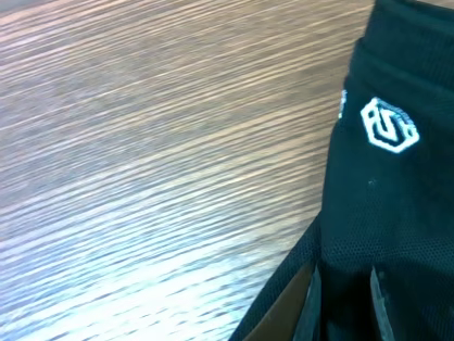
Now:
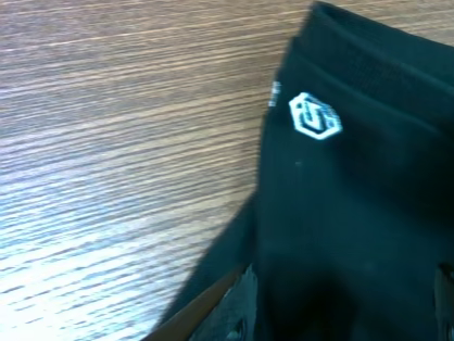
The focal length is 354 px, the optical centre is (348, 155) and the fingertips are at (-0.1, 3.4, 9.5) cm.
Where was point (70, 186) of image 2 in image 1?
[111, 228]
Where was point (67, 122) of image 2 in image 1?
[110, 165]
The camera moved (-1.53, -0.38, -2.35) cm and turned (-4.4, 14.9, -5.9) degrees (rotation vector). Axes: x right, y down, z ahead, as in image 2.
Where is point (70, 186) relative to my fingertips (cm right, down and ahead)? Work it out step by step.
Match in image 1: (111, 228)
Lens distortion: small
Without the rotation = (111, 228) rotated by (4.4, -14.9, 5.9) degrees = (-58, 179)
Disparity in x = -58 - 70 = -128 px
Pixels from centre = -58 - 348 = -406 px
Depth = (focal length × move right - pixels from centre × move ahead) / disparity = (354 × (-1.53) - (-406) × (-2.35)) / (-128) = (-541.62 - 954.1) / (-128) = -1495.72 / (-128) = 11.7 cm
Right of the camera = (x - centre x) × depth / focal length = (70 - 348) × 11.7 / 354 = -9.2 cm
Down from the camera = (y - centre y) × depth / focal length = (186 - 155) × 11.7 / 354 = 1.0 cm
Offset = (right, down, depth) - fingertips = (-9.2, 1.0, 11.7) - (-0.1, 3.4, 9.5) = (-9.1, -2.4, 2.2) cm
Between the fingers? no
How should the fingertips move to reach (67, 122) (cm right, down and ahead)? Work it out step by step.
Match in image 1: (110, 165)
Lens distortion: small
Without the rotation = (110, 165) rotated by (4.4, -14.9, 5.9) degrees = (-56, 100)
Disparity in x = -56 - 67 = -123 px
Pixels from centre = -56 - 348 = -404 px
Depth = (focal length × move right - pixels from centre × move ahead) / disparity = (354 × (-1.53) - (-404) × (-2.35)) / (-123) = (-541.62 - 949.4) / (-123) = -1491.02 / (-123) = 12.1 cm
Right of the camera = (x - centre x) × depth / focal length = (67 - 348) × 12.1 / 354 = -9.6 cm
Down from the camera = (y - centre y) × depth / focal length = (122 - 155) × 12.1 / 354 = -1.1 cm
Offset = (right, down, depth) - fingertips = (-9.6, -1.1, 12.1) - (-0.1, 3.4, 9.5) = (-9.5, -4.5, 2.6) cm
Between the fingers? no
